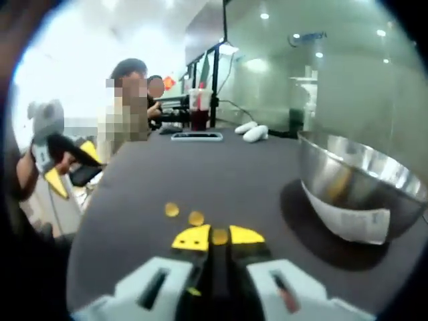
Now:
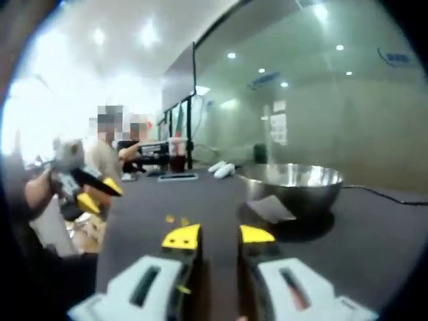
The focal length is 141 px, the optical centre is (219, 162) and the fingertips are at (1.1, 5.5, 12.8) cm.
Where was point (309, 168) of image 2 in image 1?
[383, 157]
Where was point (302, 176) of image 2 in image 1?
[374, 163]
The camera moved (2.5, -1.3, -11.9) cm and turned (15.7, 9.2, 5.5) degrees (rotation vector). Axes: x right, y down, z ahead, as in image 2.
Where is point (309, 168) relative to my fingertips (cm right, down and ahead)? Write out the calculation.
Same point in image 1: (383, 157)
Lens distortion: too large to triangulate
Estimated depth ~ 26.3 cm
Right of the camera ~ 19.5 cm
Down from the camera ~ 1.4 cm
Offset = (right, down, depth) - fingertips = (19.5, 1.4, 26.3) - (1.1, 5.5, 12.8) = (18.4, -4.1, 13.5) cm
Between the fingers? no
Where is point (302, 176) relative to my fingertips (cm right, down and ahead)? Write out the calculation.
Same point in image 1: (374, 163)
Lens distortion: too large to triangulate
Estimated depth ~ 26.1 cm
Right of the camera ~ 17.5 cm
Down from the camera ~ 3.0 cm
Offset = (right, down, depth) - fingertips = (17.5, 3.0, 26.1) - (1.1, 5.5, 12.8) = (16.4, -2.5, 13.3) cm
Between the fingers? no
